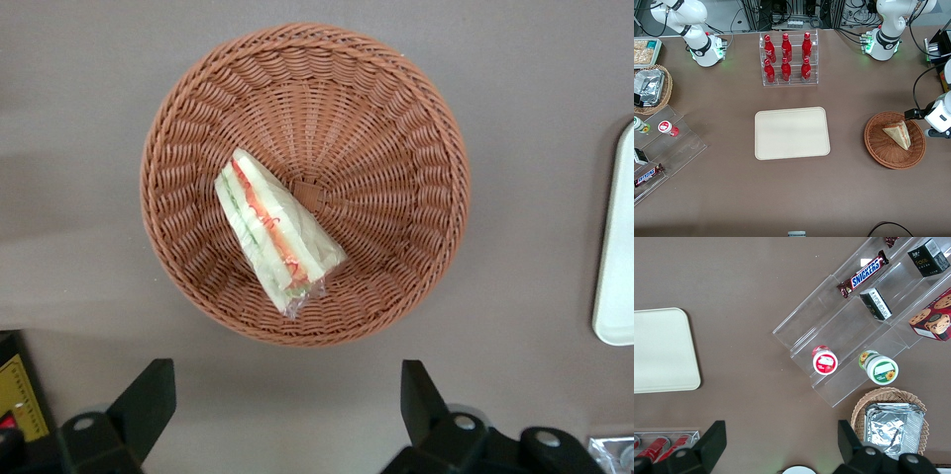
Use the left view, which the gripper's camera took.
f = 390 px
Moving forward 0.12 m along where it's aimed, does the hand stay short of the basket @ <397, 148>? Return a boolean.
True

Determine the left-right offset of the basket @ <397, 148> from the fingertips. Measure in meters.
right by 0.086

